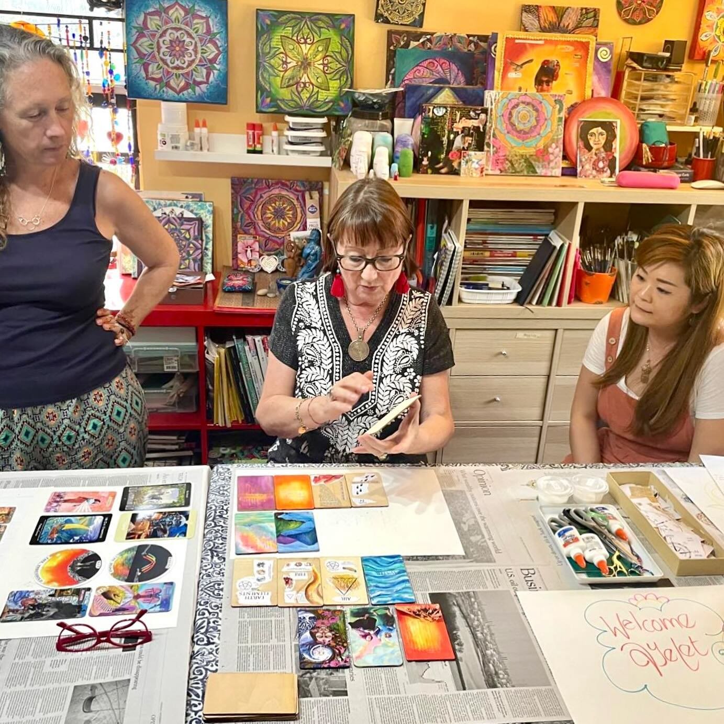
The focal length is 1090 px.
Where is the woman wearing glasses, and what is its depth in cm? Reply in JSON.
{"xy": [358, 346], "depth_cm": 243.5}
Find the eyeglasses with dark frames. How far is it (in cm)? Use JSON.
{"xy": [110, 636], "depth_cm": 176.9}
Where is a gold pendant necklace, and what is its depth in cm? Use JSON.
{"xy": [360, 343], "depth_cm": 243.6}
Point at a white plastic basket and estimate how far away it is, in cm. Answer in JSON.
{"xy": [491, 292], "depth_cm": 329.0}
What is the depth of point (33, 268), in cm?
228.0
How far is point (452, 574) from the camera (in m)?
1.94
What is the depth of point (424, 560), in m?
1.98
